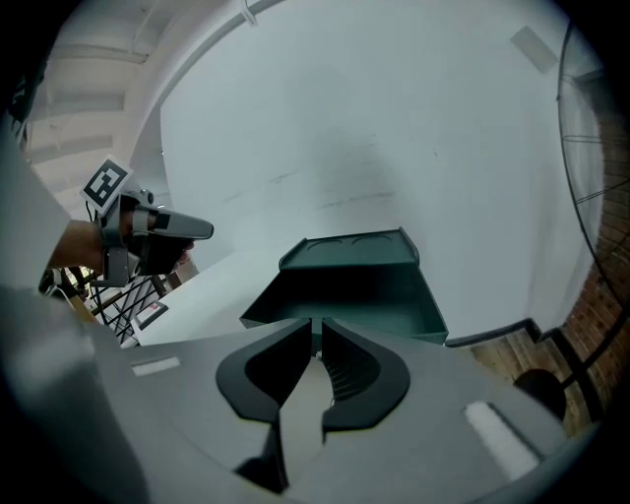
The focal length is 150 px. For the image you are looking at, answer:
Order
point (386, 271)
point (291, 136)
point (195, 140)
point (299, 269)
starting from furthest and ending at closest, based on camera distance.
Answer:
1. point (195, 140)
2. point (291, 136)
3. point (299, 269)
4. point (386, 271)

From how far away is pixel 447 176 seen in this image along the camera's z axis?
371mm

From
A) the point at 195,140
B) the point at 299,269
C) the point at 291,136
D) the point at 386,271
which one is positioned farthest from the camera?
the point at 195,140

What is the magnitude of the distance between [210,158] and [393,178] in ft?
2.767

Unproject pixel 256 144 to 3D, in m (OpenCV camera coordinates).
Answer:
(-0.243, -0.432, 0.513)

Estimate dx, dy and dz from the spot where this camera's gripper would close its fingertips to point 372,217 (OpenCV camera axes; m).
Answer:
(0.210, -0.168, 0.399)

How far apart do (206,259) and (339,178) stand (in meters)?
0.995

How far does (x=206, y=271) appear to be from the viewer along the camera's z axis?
0.580 metres

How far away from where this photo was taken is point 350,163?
45.8 cm

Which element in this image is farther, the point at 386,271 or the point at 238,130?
the point at 238,130

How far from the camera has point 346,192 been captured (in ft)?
1.640

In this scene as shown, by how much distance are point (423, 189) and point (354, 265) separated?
0.420 meters

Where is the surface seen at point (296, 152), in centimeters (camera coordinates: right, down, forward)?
(-7.0, -35.8, 48.9)

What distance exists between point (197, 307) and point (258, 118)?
0.716 m

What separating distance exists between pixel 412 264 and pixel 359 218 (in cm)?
35.3

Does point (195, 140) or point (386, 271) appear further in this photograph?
point (195, 140)

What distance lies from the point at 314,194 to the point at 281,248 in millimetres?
272

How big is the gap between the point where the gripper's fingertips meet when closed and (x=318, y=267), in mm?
147

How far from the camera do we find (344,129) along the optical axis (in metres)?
0.416

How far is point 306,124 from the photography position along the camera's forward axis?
1.439 feet

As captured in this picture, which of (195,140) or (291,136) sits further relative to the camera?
(195,140)

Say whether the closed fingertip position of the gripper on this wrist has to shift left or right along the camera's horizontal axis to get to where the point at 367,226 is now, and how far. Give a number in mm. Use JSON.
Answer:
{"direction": "right", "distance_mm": 197}

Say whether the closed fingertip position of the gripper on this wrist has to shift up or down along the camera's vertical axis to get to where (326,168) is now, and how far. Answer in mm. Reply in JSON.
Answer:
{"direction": "up", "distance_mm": 337}

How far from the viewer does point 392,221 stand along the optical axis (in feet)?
1.610

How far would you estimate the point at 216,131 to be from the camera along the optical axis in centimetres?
52.8

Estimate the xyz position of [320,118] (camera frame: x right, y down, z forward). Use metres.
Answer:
(0.016, -0.454, 0.418)

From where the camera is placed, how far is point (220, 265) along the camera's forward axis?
0.613 meters
